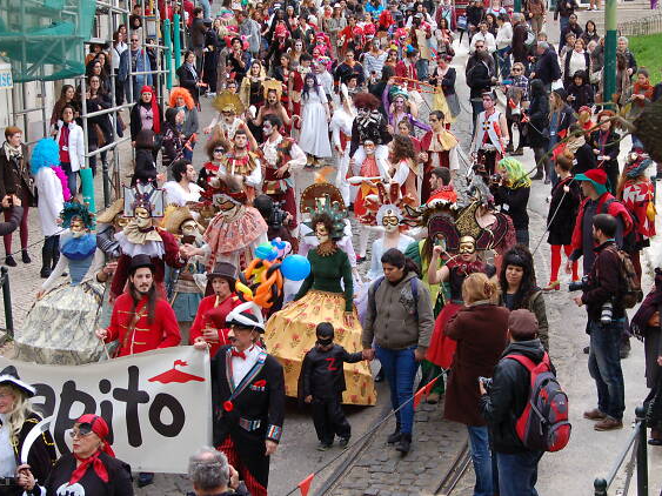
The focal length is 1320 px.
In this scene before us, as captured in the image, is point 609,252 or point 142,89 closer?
point 609,252

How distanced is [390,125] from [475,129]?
1743 mm

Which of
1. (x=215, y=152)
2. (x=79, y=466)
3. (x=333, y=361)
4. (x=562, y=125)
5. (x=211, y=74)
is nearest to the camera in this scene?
(x=79, y=466)

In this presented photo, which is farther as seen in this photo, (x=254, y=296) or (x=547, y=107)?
(x=547, y=107)

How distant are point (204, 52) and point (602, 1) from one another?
19.6 meters

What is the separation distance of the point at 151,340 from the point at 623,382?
4241mm

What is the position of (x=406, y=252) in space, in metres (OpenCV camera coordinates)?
(0.71, 0.04, 12.40)

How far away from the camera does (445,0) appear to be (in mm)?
42729

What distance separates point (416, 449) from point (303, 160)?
6.94 m

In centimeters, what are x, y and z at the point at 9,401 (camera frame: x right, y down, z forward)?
(-204, 97, 841)

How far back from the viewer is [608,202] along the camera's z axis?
1337 centimetres

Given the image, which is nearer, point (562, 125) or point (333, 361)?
point (333, 361)

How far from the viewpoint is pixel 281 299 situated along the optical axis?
12908 mm

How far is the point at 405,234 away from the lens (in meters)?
13.2

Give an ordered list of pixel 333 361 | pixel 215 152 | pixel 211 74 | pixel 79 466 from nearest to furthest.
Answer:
pixel 79 466, pixel 333 361, pixel 215 152, pixel 211 74

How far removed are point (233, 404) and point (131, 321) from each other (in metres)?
1.64

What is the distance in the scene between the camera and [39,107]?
22.4 m

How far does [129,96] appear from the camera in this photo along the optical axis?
2478 centimetres

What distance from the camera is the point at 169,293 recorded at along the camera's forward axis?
13.1 meters

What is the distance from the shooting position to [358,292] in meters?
12.9

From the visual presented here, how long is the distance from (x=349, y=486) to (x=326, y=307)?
208cm

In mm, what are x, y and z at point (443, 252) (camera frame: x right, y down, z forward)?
(1003, 37, 11705)

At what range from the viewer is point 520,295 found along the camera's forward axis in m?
10.6
